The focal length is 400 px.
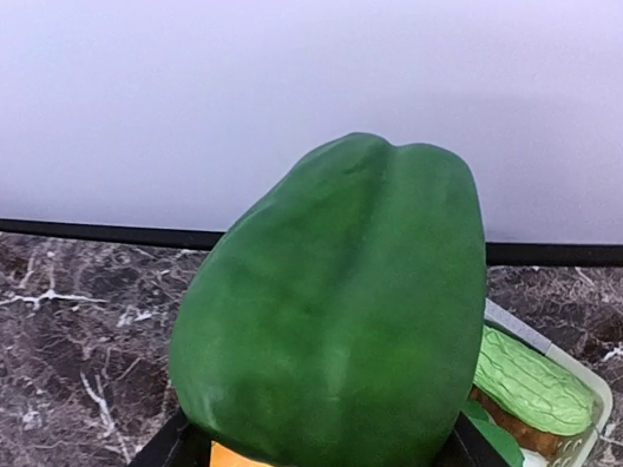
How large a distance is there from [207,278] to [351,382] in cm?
3.7

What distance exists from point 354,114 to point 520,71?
0.128 meters

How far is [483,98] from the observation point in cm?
26.1

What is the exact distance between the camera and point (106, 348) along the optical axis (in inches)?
15.29

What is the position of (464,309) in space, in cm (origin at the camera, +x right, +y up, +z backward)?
(3.0, -1.5, -7.6)

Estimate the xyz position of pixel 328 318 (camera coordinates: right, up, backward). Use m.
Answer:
(0.003, -0.016, -0.073)

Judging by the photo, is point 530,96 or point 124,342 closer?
point 530,96

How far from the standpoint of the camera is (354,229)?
8.3cm

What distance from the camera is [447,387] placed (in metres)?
0.071

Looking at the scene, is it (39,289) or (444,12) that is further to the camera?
(39,289)

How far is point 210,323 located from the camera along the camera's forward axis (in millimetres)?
77

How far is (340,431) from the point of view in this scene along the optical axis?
2.61 inches

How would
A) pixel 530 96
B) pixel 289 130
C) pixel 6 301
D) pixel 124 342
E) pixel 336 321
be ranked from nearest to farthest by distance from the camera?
pixel 336 321 → pixel 530 96 → pixel 289 130 → pixel 124 342 → pixel 6 301

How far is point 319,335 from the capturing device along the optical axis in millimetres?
72

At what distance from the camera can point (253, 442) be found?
0.227ft

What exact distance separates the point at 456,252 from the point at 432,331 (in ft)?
0.059

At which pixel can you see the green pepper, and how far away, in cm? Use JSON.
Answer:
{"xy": [335, 310], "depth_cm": 7.4}

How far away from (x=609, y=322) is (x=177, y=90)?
44.1 centimetres
